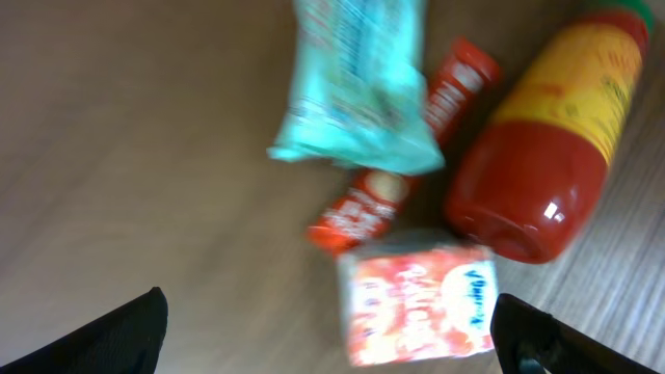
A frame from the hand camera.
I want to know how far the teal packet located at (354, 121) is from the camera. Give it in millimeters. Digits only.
155

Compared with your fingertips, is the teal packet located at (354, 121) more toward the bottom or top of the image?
top

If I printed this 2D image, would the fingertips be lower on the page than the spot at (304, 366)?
no

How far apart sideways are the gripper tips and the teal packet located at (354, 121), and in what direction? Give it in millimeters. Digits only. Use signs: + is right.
11

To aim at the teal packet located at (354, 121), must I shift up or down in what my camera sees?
up

